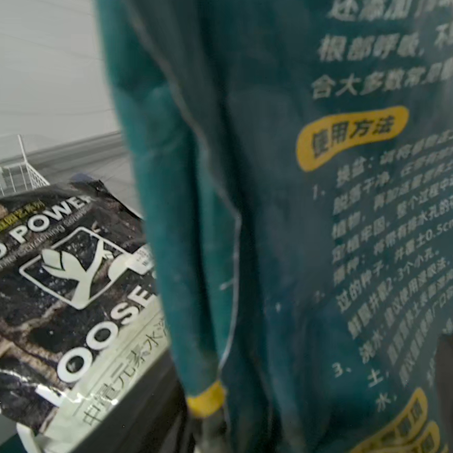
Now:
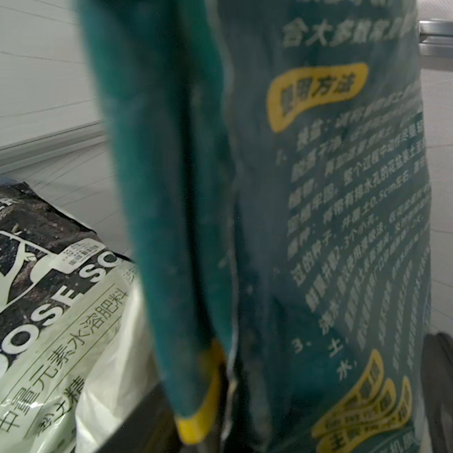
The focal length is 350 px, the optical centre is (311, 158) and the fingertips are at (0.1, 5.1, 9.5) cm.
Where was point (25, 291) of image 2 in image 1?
[104, 288]
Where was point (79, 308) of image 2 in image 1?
[153, 310]
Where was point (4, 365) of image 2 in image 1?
[89, 360]
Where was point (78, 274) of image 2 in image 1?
[150, 275]
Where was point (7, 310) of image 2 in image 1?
[89, 306]
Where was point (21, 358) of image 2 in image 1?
[103, 355]
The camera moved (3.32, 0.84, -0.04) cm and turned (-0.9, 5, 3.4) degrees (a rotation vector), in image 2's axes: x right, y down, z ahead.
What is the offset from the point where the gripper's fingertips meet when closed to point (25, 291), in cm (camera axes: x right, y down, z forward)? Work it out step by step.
In image 1: (104, 288)
Lens distortion: small
With the camera's turn undone = (104, 288) rotated by (0.9, -5, -3.4) degrees = (70, 303)
Disparity in x = 70 - 25 = 45 px
Pixels from centre = 70 - 311 = -241 px
Depth = (focal length * move right - pixels from centre * move ahead) / disparity = (350 * 3.32 - (-241) * (-0.04)) / 45 = (1162 - 9.64) / 45 = 1152.36 / 45 = 25.6 cm
Right of the camera ≈ -21.1 cm
Down from the camera ≈ 9.1 cm
Offset = (right, down, depth) - fingertips = (-21.1, 9.1, 25.6) - (0.1, 5.1, 9.5) = (-21.2, 4.0, 16.1) cm
Is that point where the fingertips would close? no
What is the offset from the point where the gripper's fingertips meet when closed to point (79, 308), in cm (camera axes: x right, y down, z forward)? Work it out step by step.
In image 1: (153, 310)
Lens distortion: small
With the camera's turn undone = (153, 310) rotated by (0.9, -5, -3.4) degrees = (126, 320)
Disparity in x = 126 - 79 = 47 px
Pixels from centre = 126 - 311 = -185 px
Depth = (focal length * move right - pixels from centre * move ahead) / disparity = (350 * 3.32 - (-185) * (-0.04)) / 47 = (1162 - 7.4) / 47 = 1154.6 / 47 = 24.6 cm
Right of the camera ≈ -16.4 cm
Down from the camera ≈ 9.9 cm
Offset = (right, down, depth) - fingertips = (-16.4, 9.9, 24.6) - (0.1, 5.1, 9.5) = (-16.5, 4.8, 15.1) cm
Is that point where the fingertips would close? no
